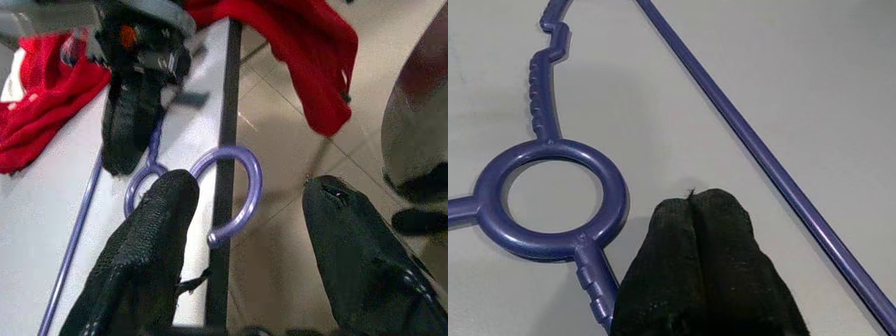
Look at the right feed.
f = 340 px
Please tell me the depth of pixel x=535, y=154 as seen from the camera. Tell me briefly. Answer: Depth: 12cm.
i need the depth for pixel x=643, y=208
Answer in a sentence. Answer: Its depth is about 11cm.
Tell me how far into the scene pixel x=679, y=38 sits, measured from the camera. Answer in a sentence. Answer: That's 19cm.
